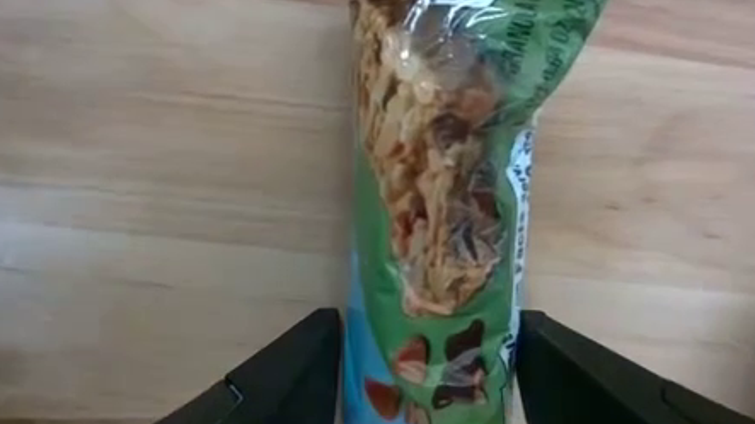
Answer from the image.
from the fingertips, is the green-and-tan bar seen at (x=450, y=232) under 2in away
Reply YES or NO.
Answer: YES
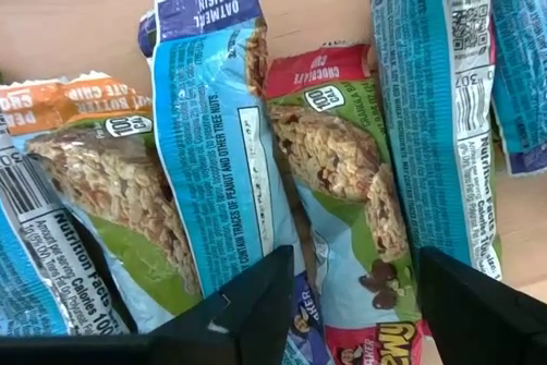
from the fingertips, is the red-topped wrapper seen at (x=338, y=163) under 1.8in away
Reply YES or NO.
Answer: YES
